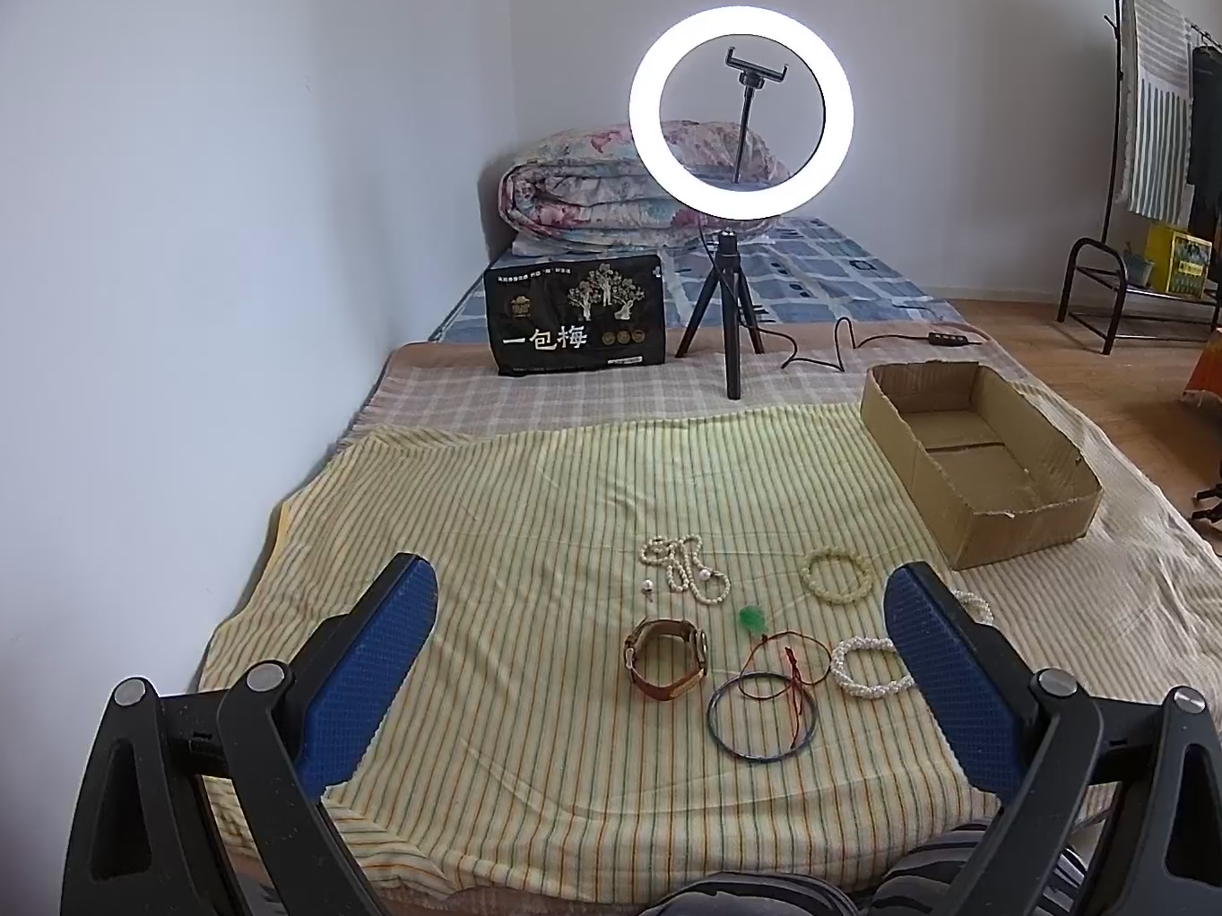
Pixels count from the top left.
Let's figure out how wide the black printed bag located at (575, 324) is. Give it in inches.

5.9 in.

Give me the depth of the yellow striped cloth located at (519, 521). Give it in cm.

47.6 cm.

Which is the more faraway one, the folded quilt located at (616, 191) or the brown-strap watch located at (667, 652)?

The folded quilt.

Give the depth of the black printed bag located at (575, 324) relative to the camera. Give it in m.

0.718 m.

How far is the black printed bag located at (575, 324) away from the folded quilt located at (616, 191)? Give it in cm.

73.5 cm.

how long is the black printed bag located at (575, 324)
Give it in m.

0.238 m.

